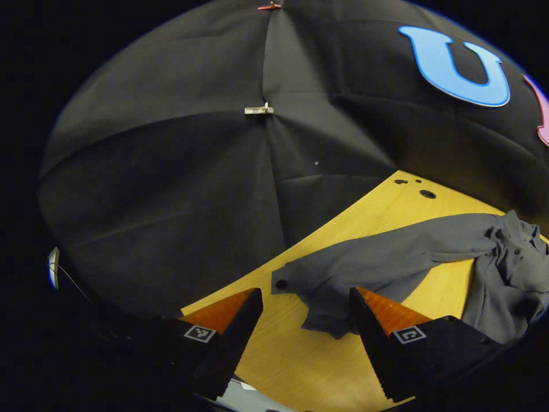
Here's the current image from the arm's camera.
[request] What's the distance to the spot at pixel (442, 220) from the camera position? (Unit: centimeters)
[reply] Approximately 26.2 centimeters.
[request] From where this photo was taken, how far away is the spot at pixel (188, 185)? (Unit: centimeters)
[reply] About 50.0 centimeters.
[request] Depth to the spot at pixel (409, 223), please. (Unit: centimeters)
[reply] Maybe 30.6 centimeters.
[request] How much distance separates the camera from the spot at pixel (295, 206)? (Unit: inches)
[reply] The camera is 26.9 inches from the spot at pixel (295, 206).
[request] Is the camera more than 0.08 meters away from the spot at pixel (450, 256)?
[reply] yes
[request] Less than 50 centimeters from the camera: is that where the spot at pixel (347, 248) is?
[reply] yes
